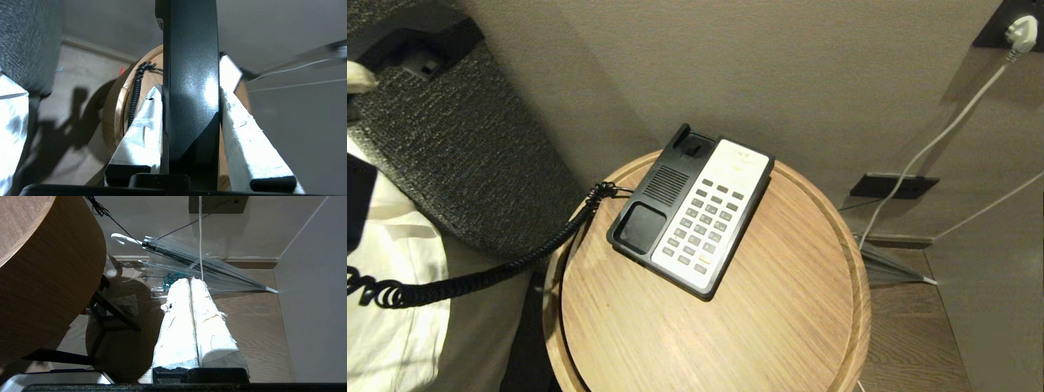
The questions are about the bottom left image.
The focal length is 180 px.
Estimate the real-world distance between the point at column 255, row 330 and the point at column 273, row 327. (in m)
0.071 metres.
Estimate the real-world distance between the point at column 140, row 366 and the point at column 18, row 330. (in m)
0.499 metres.
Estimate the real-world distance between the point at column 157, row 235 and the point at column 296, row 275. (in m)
0.531 metres.
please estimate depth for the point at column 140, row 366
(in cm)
67.8 centimetres.
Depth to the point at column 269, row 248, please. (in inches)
27.6 inches.
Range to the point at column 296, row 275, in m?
0.619 metres.
